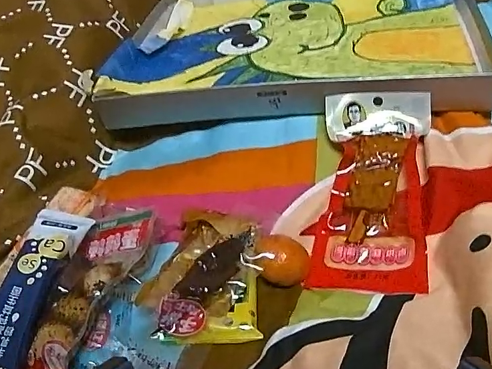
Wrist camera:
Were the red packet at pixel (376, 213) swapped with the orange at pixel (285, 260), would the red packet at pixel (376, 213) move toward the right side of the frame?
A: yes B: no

B

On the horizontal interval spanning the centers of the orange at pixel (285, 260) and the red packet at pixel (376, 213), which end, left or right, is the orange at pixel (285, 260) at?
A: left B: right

A

